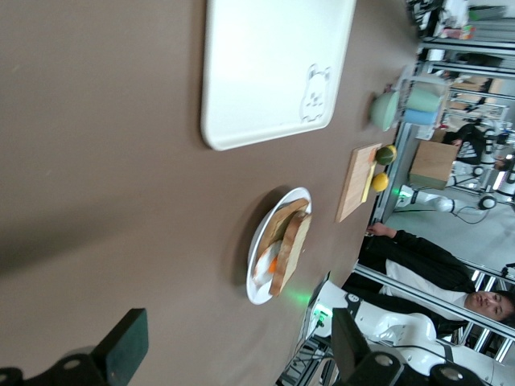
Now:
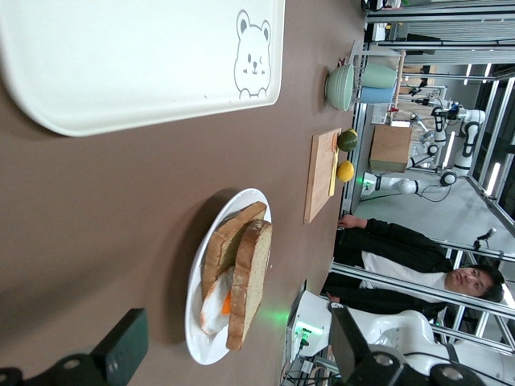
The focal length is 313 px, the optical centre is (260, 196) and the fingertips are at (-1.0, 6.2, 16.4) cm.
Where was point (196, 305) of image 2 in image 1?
[253, 261]
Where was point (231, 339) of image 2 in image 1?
[272, 288]
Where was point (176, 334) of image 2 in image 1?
[239, 279]
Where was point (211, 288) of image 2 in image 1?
[264, 251]
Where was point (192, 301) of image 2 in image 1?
[253, 257]
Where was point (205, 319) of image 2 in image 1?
[257, 272]
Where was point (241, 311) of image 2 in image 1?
[282, 270]
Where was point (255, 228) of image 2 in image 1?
[299, 216]
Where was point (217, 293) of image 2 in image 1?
[268, 256]
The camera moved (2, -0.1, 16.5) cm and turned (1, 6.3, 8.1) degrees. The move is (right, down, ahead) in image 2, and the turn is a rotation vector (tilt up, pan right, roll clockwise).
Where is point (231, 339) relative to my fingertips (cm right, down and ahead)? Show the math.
Match in image 1: (272, 288)
Lens distortion: small
With the camera's turn undone = (272, 288) rotated by (-1, -6.3, -8.1) degrees = (251, 294)
Parallax in y = 294 - 339 = -45 px
Pixels from centre = 294 - 196 = 98 px
Depth = (focal length * move down - pixels from centre * move ahead) / parallax = (313 * (-0.1) - 98 * 16.5) / (-45) = (-31.3 - 1617) / (-45) = -1648.3 / (-45) = 36.6 cm
Right of the camera = (x - centre x) * depth / focal length = (231 - 260) * 36.6 / 313 = -3.4 cm
Down from the camera = (y - centre y) * depth / focal length = (339 - 196) * 36.6 / 313 = 16.7 cm
From the fingertips = (right, down, depth) - fingertips = (-3.4, 16.7, 36.6) - (-1.0, 6.2, 16.4) = (-2.4, 10.5, 20.2) cm
Is that point where the fingertips would close? no
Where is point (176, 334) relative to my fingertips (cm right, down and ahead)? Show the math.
Match in image 1: (239, 279)
Lens distortion: small
With the camera's turn undone = (239, 279) rotated by (-1, -6.3, -8.1) degrees = (217, 290)
Parallax in y = 290 - 334 = -44 px
Pixels from centre = 290 - 196 = 94 px
Depth = (focal length * move down - pixels from centre * move ahead) / parallax = (313 * (-0.1) - 94 * 16.5) / (-44) = (-31.3 - 1551) / (-44) = -1582.3 / (-44) = 36.0 cm
Right of the camera = (x - centre x) * depth / focal length = (176 - 260) * 36.0 / 313 = -9.7 cm
Down from the camera = (y - centre y) * depth / focal length = (334 - 196) * 36.0 / 313 = 15.9 cm
From the fingertips = (right, down, depth) - fingertips = (-9.7, 15.9, 36.0) - (-1.0, 6.2, 16.4) = (-8.7, 9.7, 19.6) cm
Is that point where the fingertips would close? no
